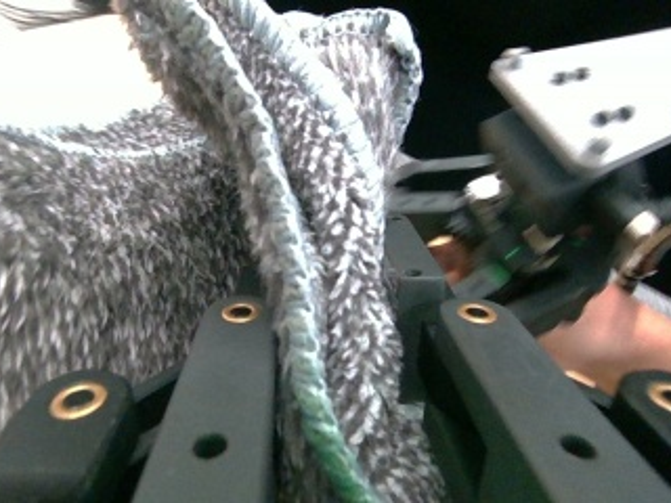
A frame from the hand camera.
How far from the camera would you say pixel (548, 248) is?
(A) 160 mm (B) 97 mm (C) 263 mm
A
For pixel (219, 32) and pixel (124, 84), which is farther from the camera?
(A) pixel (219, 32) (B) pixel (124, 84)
B
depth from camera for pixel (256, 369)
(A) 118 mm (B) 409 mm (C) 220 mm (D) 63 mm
D
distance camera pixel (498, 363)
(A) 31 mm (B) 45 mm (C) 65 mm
C
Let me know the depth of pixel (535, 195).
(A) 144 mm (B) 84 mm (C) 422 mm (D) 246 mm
A
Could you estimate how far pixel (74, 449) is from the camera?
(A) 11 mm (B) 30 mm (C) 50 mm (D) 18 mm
C
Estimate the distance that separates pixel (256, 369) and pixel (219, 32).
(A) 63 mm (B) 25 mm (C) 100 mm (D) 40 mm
A
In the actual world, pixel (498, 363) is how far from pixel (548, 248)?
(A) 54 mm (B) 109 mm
B
